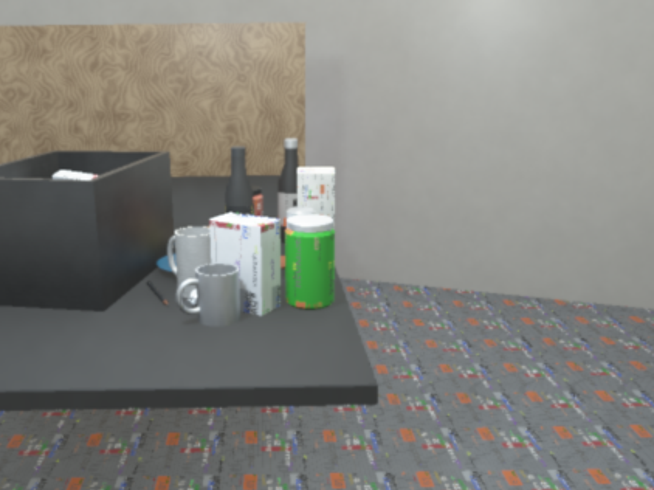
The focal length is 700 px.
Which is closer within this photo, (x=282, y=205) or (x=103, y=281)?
(x=103, y=281)

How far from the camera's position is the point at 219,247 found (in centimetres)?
115.5

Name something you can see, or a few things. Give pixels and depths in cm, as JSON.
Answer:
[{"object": "mug", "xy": [214, 295], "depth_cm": 108.1}, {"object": "box", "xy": [251, 258], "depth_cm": 112.7}, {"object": "jar", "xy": [310, 262], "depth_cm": 114.9}]

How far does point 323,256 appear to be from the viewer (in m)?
1.153

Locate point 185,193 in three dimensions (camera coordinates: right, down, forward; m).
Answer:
(-0.450, -0.165, 2.217)

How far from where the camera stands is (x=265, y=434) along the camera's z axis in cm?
230.1

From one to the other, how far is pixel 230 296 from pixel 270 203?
982 mm

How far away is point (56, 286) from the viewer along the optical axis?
3.768 ft

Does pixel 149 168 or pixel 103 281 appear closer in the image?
pixel 103 281

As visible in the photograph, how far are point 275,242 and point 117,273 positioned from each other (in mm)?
289

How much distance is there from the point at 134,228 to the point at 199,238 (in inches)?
6.10

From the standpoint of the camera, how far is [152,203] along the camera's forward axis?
136.8 centimetres

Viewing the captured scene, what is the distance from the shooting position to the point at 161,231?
142.7 centimetres

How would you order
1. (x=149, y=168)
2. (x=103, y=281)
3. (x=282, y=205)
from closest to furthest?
(x=103, y=281) < (x=149, y=168) < (x=282, y=205)

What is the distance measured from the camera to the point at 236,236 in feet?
3.716

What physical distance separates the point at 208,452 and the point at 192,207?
0.788m

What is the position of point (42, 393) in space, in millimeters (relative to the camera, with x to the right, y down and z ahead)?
(-364, 189, 869)

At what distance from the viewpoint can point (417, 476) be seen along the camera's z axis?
2.092m
